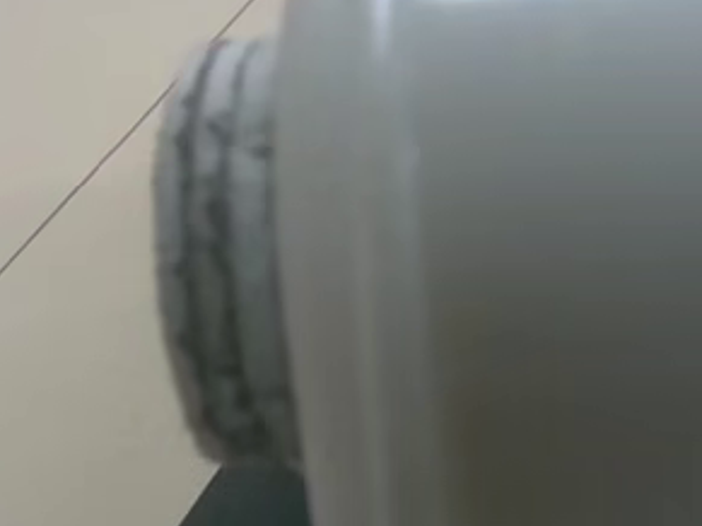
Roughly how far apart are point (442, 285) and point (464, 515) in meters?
0.013

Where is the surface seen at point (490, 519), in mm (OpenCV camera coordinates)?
(8, 15, 54)

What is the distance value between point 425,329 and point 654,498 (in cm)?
1.6

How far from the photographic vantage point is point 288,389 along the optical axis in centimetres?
5.5

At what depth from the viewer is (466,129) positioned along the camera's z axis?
5.2 centimetres

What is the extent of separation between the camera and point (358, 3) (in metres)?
0.056

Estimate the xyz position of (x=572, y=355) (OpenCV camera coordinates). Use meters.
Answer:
(0.012, 0.005, 0.052)

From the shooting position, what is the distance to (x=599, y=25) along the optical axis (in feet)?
0.176

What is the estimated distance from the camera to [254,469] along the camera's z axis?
2.85 inches

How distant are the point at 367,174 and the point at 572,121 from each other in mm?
12

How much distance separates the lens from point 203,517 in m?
0.076

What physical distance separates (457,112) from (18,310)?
15.66 inches

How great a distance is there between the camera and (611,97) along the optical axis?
5.2cm

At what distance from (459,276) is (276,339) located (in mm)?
11

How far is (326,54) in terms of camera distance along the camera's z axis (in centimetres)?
5.5

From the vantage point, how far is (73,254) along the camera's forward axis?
1.485 feet

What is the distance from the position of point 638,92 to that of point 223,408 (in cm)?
3.0

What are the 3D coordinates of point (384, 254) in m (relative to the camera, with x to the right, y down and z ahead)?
(0.002, 0.000, 0.052)
